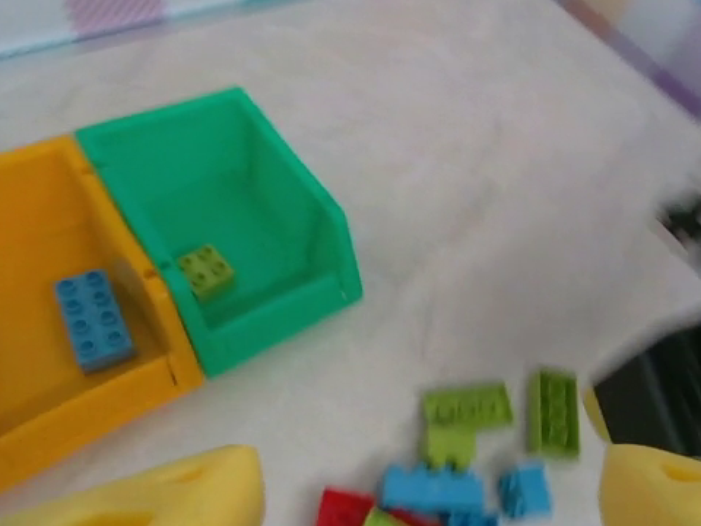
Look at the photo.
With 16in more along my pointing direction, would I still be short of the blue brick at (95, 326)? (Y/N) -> N
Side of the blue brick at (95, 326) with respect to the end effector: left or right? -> Confirmed: left.
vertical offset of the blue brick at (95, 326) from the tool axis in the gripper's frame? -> It's 4.9in down.
